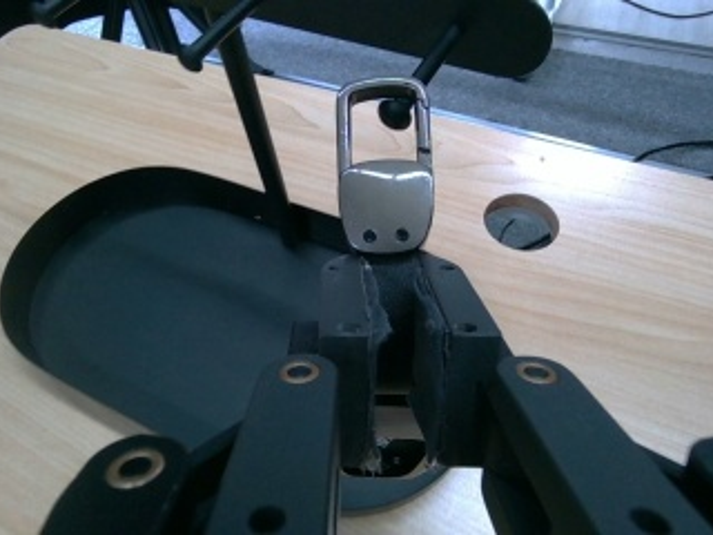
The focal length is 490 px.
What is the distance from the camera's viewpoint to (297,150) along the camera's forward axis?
380mm

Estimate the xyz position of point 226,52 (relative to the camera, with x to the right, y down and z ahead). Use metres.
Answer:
(-0.055, -0.090, 0.201)

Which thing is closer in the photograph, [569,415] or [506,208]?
[569,415]

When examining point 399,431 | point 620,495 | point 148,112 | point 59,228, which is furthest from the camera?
point 148,112

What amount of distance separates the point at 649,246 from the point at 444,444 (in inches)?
11.70

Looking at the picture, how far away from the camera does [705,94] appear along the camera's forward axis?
4.421 feet

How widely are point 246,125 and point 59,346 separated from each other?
18.3cm

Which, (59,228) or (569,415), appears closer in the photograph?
(569,415)

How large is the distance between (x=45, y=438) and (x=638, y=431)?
31.7 cm

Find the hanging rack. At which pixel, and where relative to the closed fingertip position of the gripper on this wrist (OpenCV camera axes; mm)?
(255, 123), offset (-55, -75, 117)

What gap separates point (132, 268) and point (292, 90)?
0.210 meters

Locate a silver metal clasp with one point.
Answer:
[386,168]

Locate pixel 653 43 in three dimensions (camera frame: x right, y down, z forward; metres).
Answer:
(0.905, -0.683, 1.481)

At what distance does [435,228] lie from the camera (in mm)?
330

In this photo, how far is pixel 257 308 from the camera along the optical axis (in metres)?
0.299

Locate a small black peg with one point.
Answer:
(388,110)

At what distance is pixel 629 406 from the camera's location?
0.260 m

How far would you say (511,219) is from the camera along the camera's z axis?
0.348 meters

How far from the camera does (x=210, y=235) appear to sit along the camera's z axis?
1.090 ft

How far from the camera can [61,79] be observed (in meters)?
0.447
